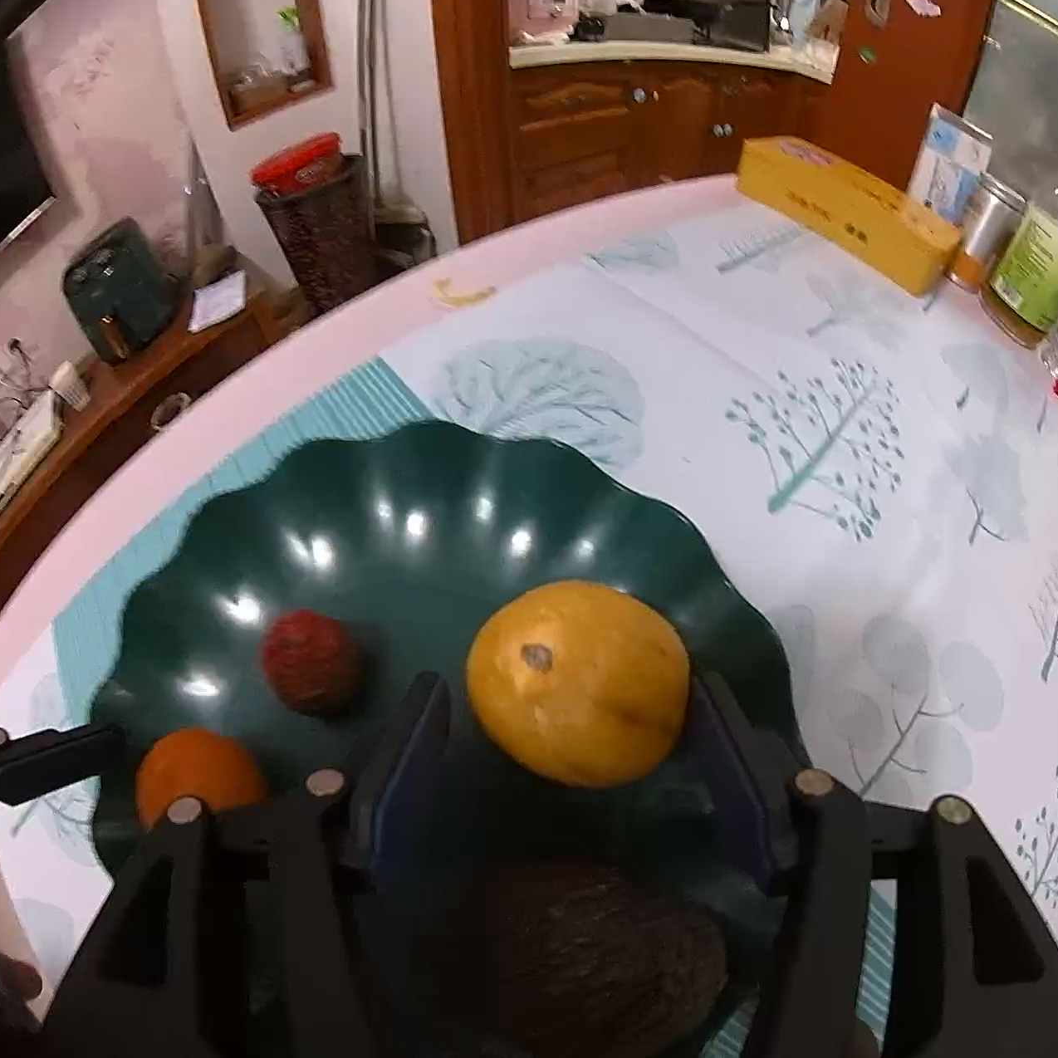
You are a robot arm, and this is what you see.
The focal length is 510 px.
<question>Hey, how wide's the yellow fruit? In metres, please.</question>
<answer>0.052</answer>
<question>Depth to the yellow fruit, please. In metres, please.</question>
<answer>0.101</answer>
